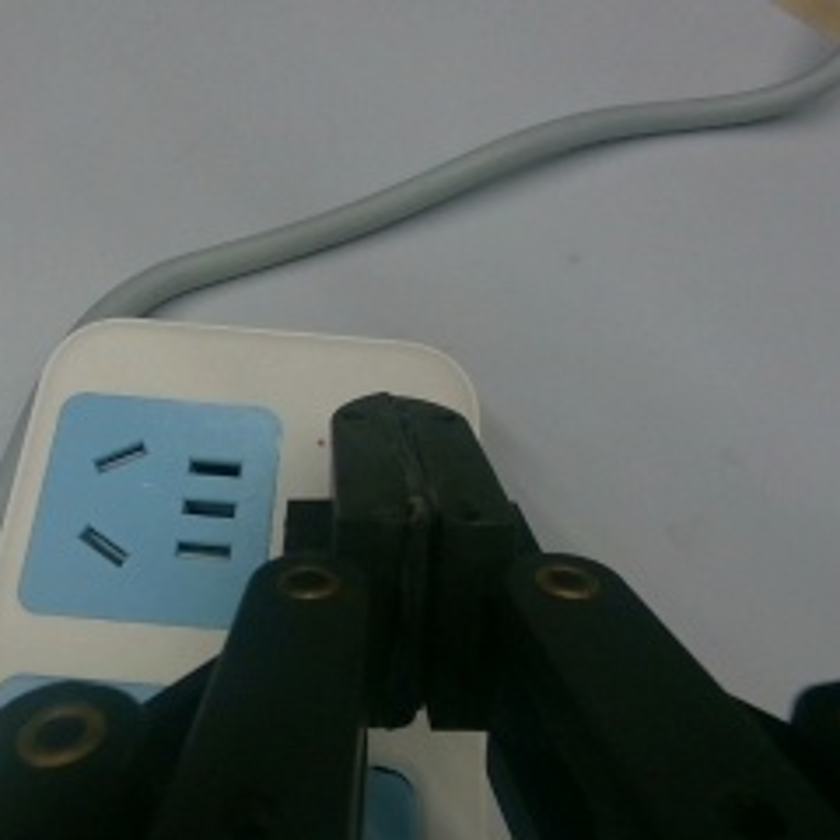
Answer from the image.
the blue socket panel est. width ... 33 mm.
the strip distance to camera ... 118 mm.
